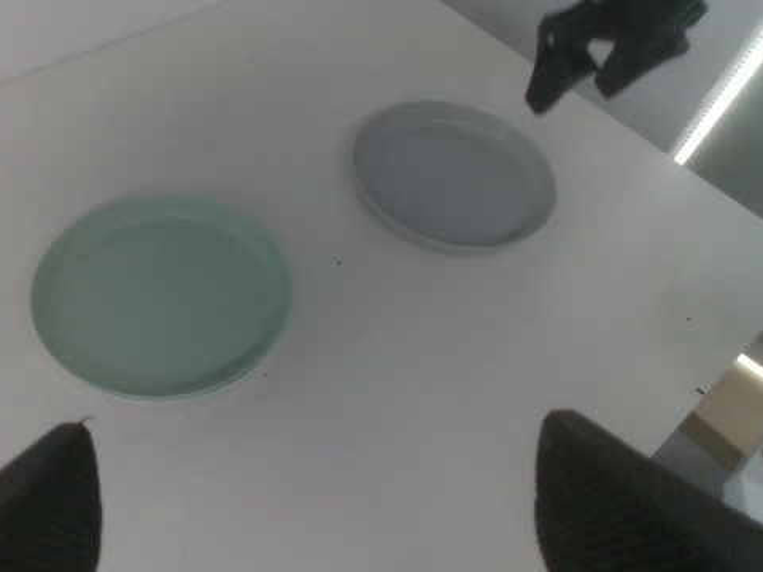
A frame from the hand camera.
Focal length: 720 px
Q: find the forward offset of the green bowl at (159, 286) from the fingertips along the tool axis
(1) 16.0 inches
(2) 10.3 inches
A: (1) 16.0 inches
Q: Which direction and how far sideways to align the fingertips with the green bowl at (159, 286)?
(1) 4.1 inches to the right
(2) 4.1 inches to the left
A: (2) 4.1 inches to the left
